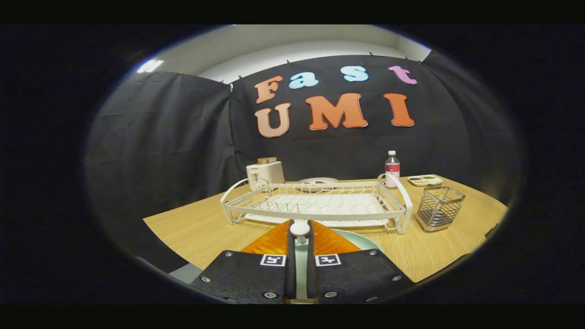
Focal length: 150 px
(1) Determine the additional camera distance of the spot at pixel (252, 65) over the plastic bottle located at (392, 169). I need it in cm. Round it.
Solution: around 55 centimeters
(2) Which of these two is further from the camera: the white toaster located at (265, 173), the pale green plate located at (361, 239)?
Solution: the white toaster
(3) I want to know how far the spot at pixel (189, 229) is from the camera. I need it in cm. Round it.
Solution: around 32 centimeters
(4) How far back from the lens is the wooden table located at (196, 228)? I need it in cm. Round it.
Solution: around 33 centimeters
(5) How far does the camera sit from the white dish rack located at (315, 205)? I need it in cm. Round it.
Solution: around 46 centimeters
(6) distance camera the spot at pixel (394, 136)
I need it in cm. Round it.
Solution: around 69 centimeters
(7) The spot at pixel (188, 82) — depth? I need it in cm. Round it.
Solution: around 74 centimeters
(8) What's the range from the camera to the spot at pixel (319, 179)? I need it in cm. Round it.
Solution: around 81 centimeters
